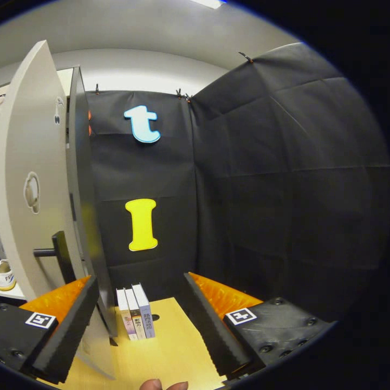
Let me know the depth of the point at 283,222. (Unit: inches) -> 25.2
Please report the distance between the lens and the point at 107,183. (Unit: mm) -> 815
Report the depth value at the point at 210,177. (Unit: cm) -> 101.3
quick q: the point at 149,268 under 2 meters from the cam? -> Yes
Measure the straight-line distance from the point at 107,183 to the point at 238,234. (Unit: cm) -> 74.1
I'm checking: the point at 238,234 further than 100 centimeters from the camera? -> No
